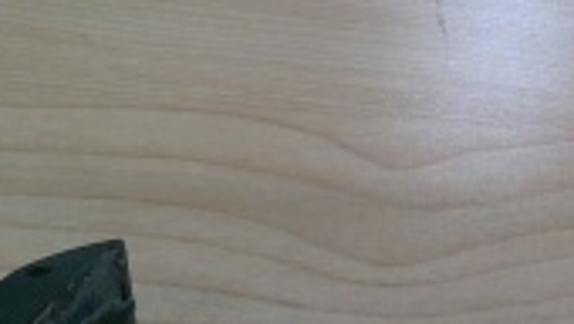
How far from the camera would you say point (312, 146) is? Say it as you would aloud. One hundred fifty-four millimetres
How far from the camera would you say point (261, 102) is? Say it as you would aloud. One hundred sixty-three millimetres
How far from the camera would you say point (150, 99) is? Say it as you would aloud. One hundred sixty-two millimetres
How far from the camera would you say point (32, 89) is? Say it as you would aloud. One hundred sixty-three millimetres
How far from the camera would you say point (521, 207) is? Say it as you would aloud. One hundred forty-four millimetres
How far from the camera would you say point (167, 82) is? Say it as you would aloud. One hundred sixty-six millimetres
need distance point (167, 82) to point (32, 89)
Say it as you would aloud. Twenty-six millimetres
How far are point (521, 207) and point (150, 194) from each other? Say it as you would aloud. Seventy-two millimetres
